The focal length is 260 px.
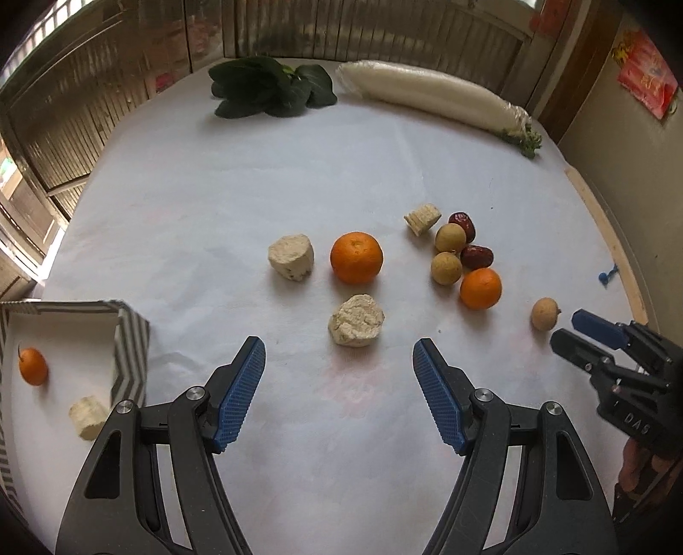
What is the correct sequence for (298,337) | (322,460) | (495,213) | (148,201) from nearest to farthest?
1. (322,460)
2. (298,337)
3. (148,201)
4. (495,213)

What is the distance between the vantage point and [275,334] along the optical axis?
0.154 metres

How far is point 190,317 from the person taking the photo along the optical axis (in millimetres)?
152

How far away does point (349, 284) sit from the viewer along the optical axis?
0.576 ft

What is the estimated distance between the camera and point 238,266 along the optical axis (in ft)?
0.567

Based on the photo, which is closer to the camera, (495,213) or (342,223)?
(342,223)

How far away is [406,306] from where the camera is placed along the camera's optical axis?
0.566ft

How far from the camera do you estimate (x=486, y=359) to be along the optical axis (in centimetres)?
16.0

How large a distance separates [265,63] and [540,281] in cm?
38.3

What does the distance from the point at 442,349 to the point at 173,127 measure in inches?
15.38

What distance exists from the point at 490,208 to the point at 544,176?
19.4 cm

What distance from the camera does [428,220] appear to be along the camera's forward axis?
0.604ft

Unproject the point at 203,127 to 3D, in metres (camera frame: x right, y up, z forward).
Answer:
(-0.165, 0.186, 0.253)

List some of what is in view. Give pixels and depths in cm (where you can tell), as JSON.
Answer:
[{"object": "striped box", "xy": [127, 341], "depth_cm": 11.2}, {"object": "pale chunk", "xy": [87, 416]}]

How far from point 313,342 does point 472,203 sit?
7.99 inches

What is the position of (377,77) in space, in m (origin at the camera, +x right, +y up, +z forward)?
(0.052, 0.267, 0.271)

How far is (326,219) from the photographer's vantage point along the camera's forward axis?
0.199m

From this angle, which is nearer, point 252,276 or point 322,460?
point 322,460
